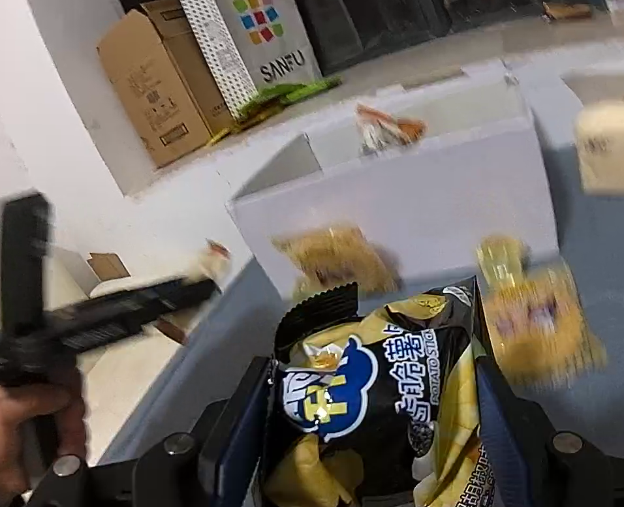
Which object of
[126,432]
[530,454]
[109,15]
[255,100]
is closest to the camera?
[530,454]

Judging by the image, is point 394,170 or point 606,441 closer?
point 606,441

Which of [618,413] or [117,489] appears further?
[618,413]

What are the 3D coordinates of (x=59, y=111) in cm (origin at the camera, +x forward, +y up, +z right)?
(88.0, 37.8, -69.4)

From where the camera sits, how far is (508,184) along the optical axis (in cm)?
27.0

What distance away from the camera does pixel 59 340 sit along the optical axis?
189 millimetres

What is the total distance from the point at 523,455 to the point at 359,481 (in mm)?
46

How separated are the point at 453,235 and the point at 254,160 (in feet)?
1.524

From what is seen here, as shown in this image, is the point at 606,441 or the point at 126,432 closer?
the point at 606,441

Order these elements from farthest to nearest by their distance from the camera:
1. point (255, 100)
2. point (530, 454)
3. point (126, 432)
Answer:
point (255, 100) > point (126, 432) > point (530, 454)

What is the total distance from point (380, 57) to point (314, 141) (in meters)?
0.614

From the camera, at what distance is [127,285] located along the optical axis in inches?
46.28

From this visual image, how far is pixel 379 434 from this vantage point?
9.4 centimetres

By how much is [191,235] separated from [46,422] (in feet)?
2.434

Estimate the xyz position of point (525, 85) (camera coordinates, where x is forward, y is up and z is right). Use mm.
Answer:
(419, 214, 259)

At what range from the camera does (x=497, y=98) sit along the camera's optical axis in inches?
16.11

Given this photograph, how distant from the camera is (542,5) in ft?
2.379

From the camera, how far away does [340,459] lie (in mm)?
93

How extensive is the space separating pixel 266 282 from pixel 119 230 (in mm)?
795

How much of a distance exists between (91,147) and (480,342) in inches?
41.73

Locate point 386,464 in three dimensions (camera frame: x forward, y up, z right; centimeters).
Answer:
(9.4, -5.5, 1.8)

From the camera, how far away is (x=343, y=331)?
0.383 feet

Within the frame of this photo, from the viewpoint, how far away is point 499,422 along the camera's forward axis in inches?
3.15
